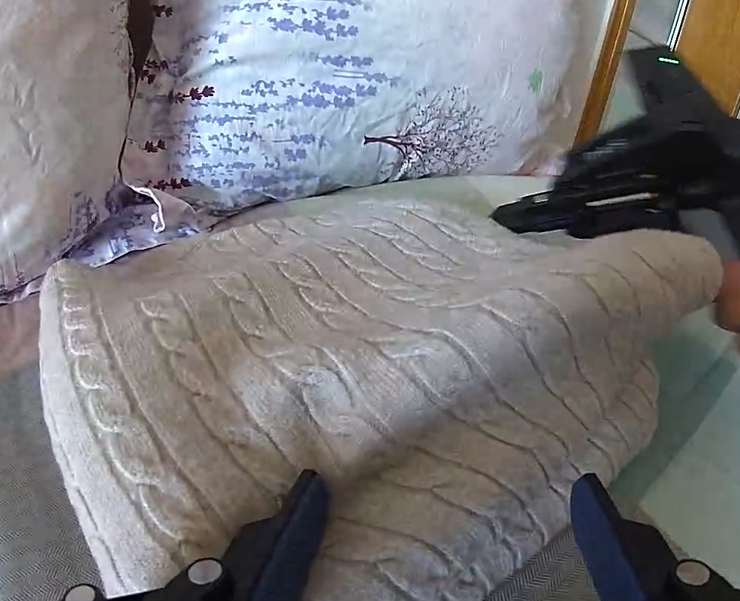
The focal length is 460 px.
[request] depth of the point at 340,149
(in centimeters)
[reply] 36
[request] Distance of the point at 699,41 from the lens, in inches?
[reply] 45
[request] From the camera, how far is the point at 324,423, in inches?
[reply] 5
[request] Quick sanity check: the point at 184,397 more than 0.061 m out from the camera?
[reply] Yes
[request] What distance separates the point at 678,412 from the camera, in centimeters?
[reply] 21
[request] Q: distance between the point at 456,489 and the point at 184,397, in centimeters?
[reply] 8
